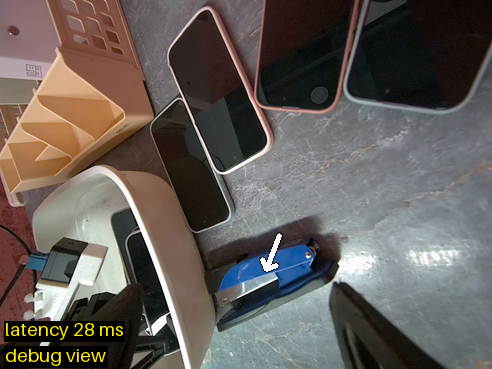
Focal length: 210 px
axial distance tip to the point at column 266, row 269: 3 inches
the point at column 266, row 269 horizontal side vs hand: right
